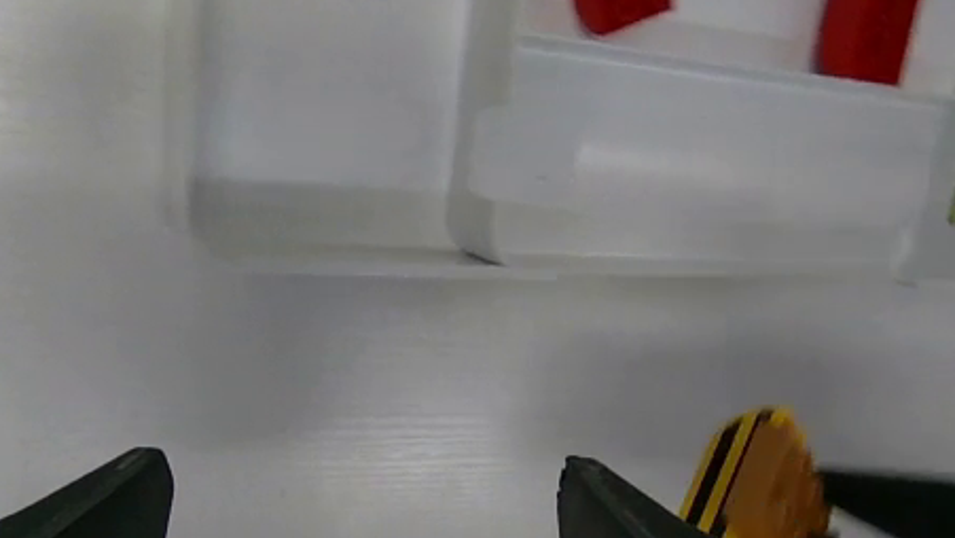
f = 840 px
1. Horizontally speaking, is the tray @ (325,219) right of the tool tip?
(A) No
(B) Yes
A
2. 40 cm forward along the gripper axis — would that still leave it short of the tray @ (325,219)?
(A) Yes
(B) No
B
